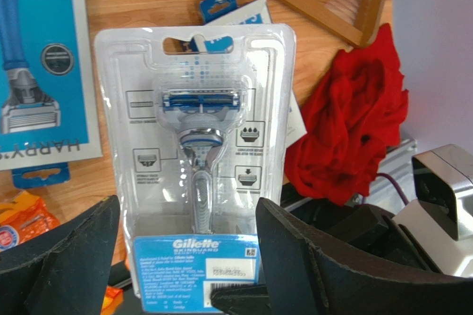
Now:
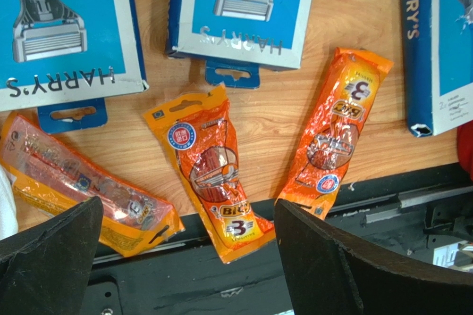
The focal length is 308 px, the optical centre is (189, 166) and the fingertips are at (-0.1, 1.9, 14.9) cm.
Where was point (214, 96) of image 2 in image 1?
[20, 202]
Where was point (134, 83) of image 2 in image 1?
out of view
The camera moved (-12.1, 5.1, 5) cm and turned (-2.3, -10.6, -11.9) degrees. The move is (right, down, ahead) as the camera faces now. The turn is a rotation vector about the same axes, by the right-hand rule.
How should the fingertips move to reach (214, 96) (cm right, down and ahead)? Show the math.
Match in image 1: (20, 202)
Lens distortion: small
Corrected for the turn = (20, 202) rotated by (2.3, 10.6, 11.9) degrees = (86, 160)
Disparity in x = 86 - 214 = -128 px
Pixels from centre = 86 - 189 = -103 px
Depth = (focal length * move right - pixels from centre * move ahead) / disparity = (308 * (-12.1) - (-103) * 5) / (-128) = (-3726.8 - (-515)) / (-128) = -3211.8 / (-128) = 25.1 cm
Right of the camera = (x - centre x) * depth / focal length = (214 - 189) * 25.1 / 308 = 2.0 cm
Down from the camera = (y - centre y) * depth / focal length = (96 - 166) * 25.1 / 308 = -5.7 cm
From the fingertips = (right, down, depth) - fingertips = (2.0, -5.7, 25.1) - (-0.1, 1.9, 14.9) = (2.1, -7.6, 10.2) cm
Is that point where the fingertips would close? no
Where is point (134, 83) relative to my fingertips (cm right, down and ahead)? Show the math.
Match in image 1: out of view, so can't triangulate
Estimated depth ~ 23.2 cm
Right of the camera = (x - centre x) * depth / focal length = (134 - 189) * 23.2 / 308 = -4.1 cm
Down from the camera = (y - centre y) * depth / focal length = (83 - 166) * 23.2 / 308 = -6.3 cm
From the fingertips = (right, down, depth) - fingertips = (-4.1, -6.3, 23.2) - (-0.1, 1.9, 14.9) = (-4.0, -8.2, 8.3) cm
Is that point where the fingertips would close? no
